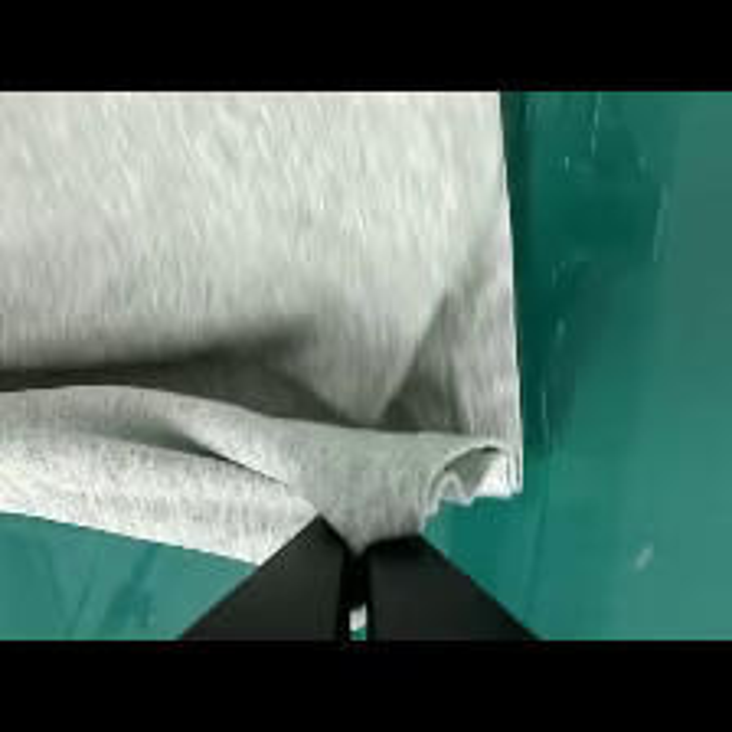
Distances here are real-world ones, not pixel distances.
[request] Give me the direct distance from pixel (455, 619) to pixel (181, 370).
[reply] Approximately 14.4 cm
[request] Which one is more in the foreground, pixel (534, 472) or pixel (550, 112)?
[reply] Pixel (550, 112)
[request] What distance separates pixel (576, 184) from the camera?
[reply] Approximately 20.3 cm
[request] How far is pixel (348, 272) from where the picture was taken?
[reply] Approximately 21.2 cm
[request] quick check: pixel (455, 619) or pixel (354, 285) closer to cam?
[reply] Pixel (455, 619)
[request] How far is pixel (181, 370) from where the picture was taken?
[reply] Approximately 23.1 cm
[request] how far between pixel (354, 285) and pixel (576, 184)
[reply] Approximately 6.6 cm
